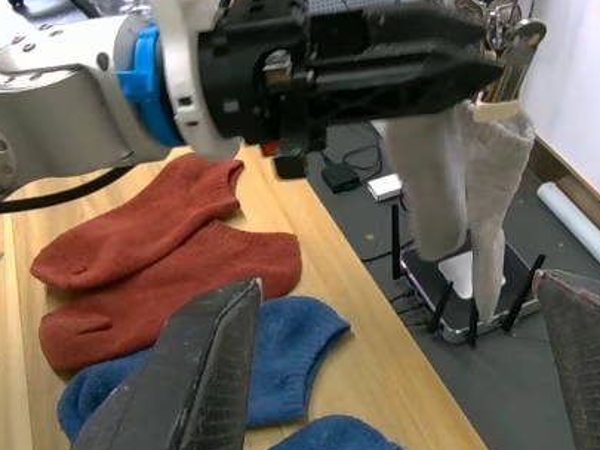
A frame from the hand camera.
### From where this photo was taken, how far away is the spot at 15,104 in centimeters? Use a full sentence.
In camera coordinates, the spot at 15,104 has a depth of 23.1 centimeters.

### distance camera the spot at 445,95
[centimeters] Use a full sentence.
From where the picture was taken, the spot at 445,95 is about 21.9 centimeters away.

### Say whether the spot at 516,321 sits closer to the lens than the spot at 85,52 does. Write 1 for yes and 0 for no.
0

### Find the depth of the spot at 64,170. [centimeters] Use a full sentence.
The distance between the lens and the spot at 64,170 is 25.6 centimeters.

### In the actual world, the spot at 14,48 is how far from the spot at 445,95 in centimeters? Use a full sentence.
The spot at 14,48 and the spot at 445,95 are 17.5 centimeters apart.

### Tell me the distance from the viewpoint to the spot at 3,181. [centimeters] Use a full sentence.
The spot at 3,181 is at a depth of 25.3 centimeters.

